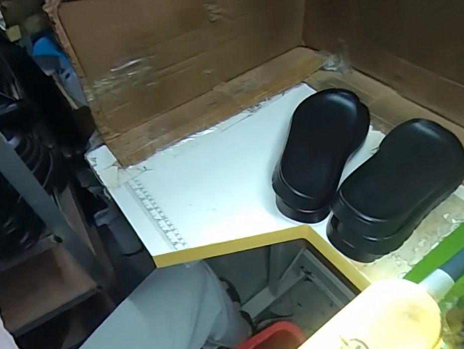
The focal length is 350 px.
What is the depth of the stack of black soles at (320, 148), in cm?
55.7
